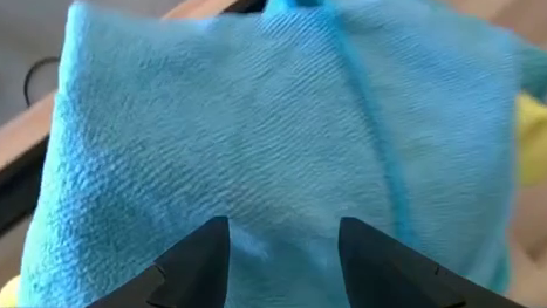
<question>Is the teal towel seen at x=264, y=121 nearer the camera than the surface at x=464, y=46 is? Answer yes or no.</question>
<answer>Yes</answer>
<question>The surface at x=485, y=66 — depth? Answer in a sentence.</question>
<answer>Its depth is about 14.2 centimetres.</answer>
<question>The surface at x=74, y=291 or the surface at x=375, y=111, which one's closer? Answer in a sentence.</question>
<answer>The surface at x=74, y=291 is in front.</answer>
<question>The surface at x=18, y=230 is how far from the camera? Tell me briefly.</question>
<answer>About 17.0 centimetres.</answer>
<question>In three-dimensional space, how far apart are the teal towel seen at x=264, y=121 and the surface at x=464, y=46? Tell me briefly.</question>
<answer>Looks like 8.3 centimetres.</answer>
<question>Depth of the surface at x=394, y=74 from the viewer? Tell me briefly.</question>
<answer>13.7 centimetres, roughly.</answer>
